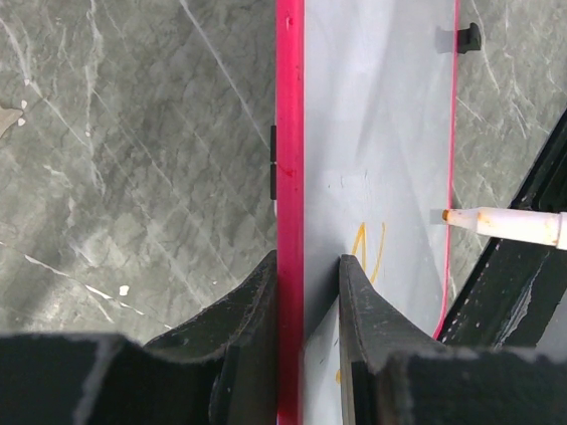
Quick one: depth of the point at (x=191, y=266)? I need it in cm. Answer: 31.8cm
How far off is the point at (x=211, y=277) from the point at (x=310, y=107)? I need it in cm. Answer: 22.7cm
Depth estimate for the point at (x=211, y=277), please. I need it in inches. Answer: 12.7in
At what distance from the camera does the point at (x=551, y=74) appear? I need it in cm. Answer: 40.3cm
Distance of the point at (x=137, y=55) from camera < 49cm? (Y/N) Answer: Y
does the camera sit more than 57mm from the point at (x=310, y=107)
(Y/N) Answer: Y
